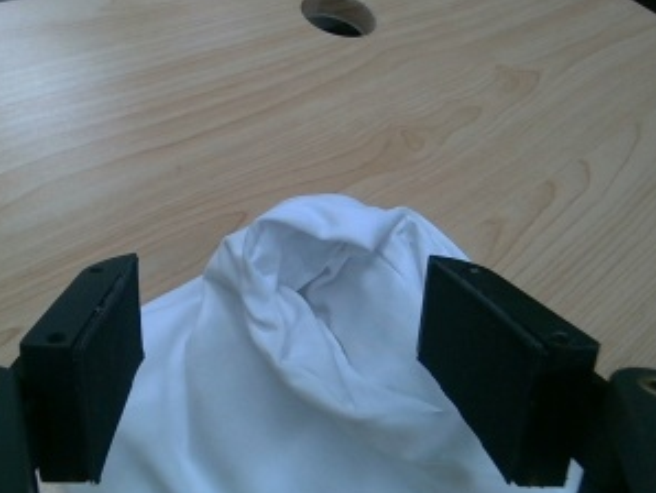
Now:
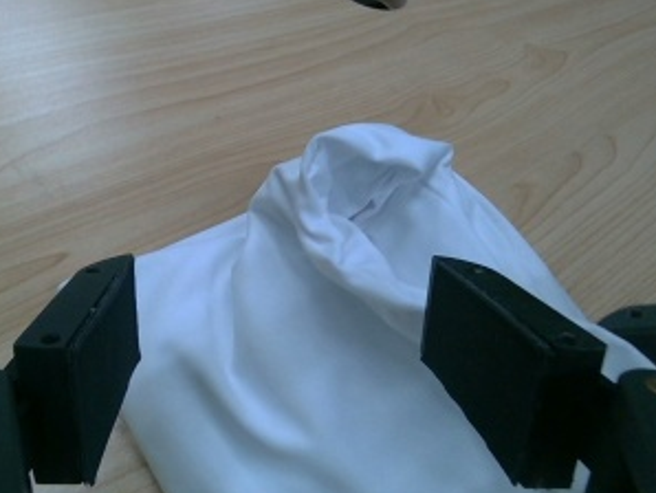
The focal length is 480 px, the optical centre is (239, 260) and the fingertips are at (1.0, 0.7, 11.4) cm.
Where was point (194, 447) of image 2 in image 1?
out of view
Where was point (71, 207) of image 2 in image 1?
[25, 277]
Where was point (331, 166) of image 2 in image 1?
[278, 242]
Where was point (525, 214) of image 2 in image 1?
[496, 252]
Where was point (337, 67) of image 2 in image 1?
[304, 102]
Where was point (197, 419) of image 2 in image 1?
out of view
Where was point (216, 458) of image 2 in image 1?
out of view
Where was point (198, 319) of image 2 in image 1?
[151, 399]
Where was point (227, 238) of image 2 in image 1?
[184, 305]
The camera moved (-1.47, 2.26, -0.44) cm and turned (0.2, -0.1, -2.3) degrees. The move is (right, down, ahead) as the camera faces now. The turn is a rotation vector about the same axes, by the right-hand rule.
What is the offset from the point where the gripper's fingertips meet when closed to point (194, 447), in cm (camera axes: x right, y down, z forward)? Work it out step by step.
In image 1: out of view, so can't triangulate
Estimated depth ≈ 13.1 cm
Right of the camera = (x - centre x) × depth / focal length = (194 - 239) × 13.1 / 480 = -1.2 cm
Down from the camera = (y - centre y) × depth / focal length = (447 - 260) × 13.1 / 480 = 5.1 cm
From the fingertips = (right, down, depth) - fingertips = (-1.2, 5.1, 13.1) - (1.0, 0.7, 11.4) = (-2.2, 4.4, 1.7) cm
Between the fingers? no
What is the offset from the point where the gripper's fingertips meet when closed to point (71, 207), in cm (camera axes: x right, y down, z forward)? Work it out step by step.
In image 1: (25, 277)
Lens distortion: small
With the camera's turn undone = (25, 277) rotated by (-0.2, 0.1, 2.3) degrees = (25, 270)
Disparity in y = 270 - 207 = 63 px
Pixels from centre = 270 - 260 = 10 px
Depth = (focal length × move down - pixels from centre × move ahead) / disparity = (480 × 2.26 - 10 × (-0.44)) / 63 = (1084.8 - (-4.4)) / 63 = 1089.2 / 63 = 17.3 cm
Right of the camera = (x - centre x) × depth / focal length = (71 - 239) × 17.3 / 480 = -6.1 cm
Down from the camera = (y - centre y) × depth / focal length = (207 - 260) × 17.3 / 480 = -1.9 cm
From the fingertips = (right, down, depth) - fingertips = (-6.1, -1.9, 17.3) - (1.0, 0.7, 11.4) = (-7.1, -2.6, 5.9) cm
Between the fingers? no
